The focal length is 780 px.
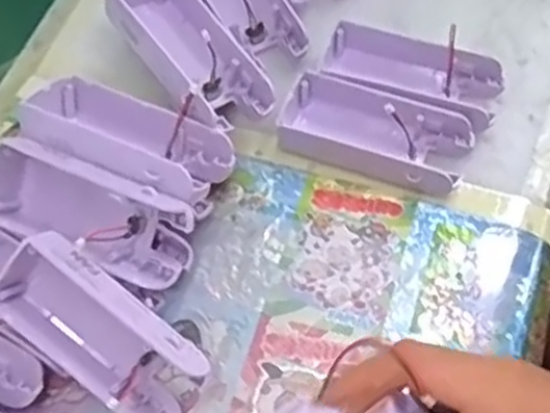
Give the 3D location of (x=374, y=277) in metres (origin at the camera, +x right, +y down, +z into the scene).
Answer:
(0.056, 0.039, 0.428)

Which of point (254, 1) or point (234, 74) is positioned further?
point (254, 1)

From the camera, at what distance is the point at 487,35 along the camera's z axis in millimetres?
506

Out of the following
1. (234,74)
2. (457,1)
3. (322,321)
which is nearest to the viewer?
(322,321)

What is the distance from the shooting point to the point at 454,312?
41.5 centimetres

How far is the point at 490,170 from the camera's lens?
1.497ft

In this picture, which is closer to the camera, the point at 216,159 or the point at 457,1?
the point at 216,159

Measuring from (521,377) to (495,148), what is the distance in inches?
7.85

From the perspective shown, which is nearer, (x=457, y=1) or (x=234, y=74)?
(x=234, y=74)

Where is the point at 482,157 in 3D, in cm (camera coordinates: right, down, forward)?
(12.5, -2.9, 46.0)

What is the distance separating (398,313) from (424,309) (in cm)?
1.5

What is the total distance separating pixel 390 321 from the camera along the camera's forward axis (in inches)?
16.29

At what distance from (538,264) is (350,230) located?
0.361 ft

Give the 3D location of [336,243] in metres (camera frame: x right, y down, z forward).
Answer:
(0.035, 0.021, 0.440)

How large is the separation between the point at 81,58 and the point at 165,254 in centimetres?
14.7

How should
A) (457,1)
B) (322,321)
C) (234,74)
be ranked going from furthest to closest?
(457,1), (234,74), (322,321)

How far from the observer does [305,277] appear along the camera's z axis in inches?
16.98

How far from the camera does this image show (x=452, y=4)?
0.522 metres

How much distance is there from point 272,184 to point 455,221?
0.356ft

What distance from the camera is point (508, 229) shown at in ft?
1.429

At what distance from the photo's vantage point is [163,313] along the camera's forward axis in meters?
0.427

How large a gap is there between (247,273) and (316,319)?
4.7 centimetres

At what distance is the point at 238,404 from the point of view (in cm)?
39.8
